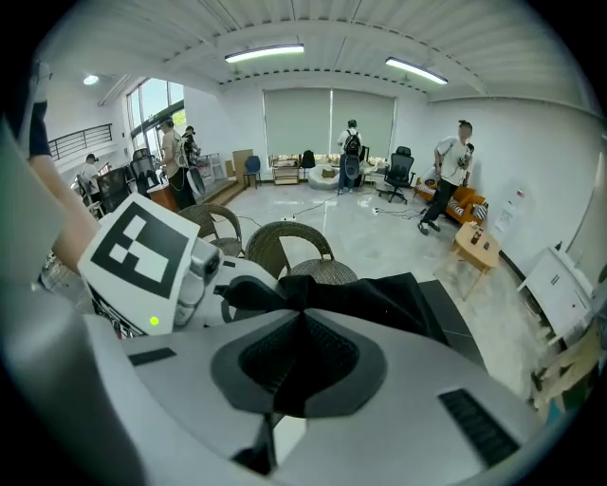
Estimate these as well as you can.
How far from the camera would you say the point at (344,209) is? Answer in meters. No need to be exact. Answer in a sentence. The range from the camera to the point at (344,209) is 2.5 metres.
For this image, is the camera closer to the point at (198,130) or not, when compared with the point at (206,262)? no
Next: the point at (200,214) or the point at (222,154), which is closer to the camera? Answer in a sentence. Of the point at (200,214) and the point at (222,154), the lower depth value goes to the point at (200,214).
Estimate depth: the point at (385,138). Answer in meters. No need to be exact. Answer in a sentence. In this image, the depth of the point at (385,138) is roughly 3.2 metres.
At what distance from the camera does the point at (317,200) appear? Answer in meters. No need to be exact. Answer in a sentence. The z-distance from the camera to the point at (317,200) is 2.8 metres.
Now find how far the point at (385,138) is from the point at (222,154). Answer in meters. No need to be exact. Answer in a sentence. The distance separating the point at (222,154) and the point at (385,138) is roughly 4.7 metres.
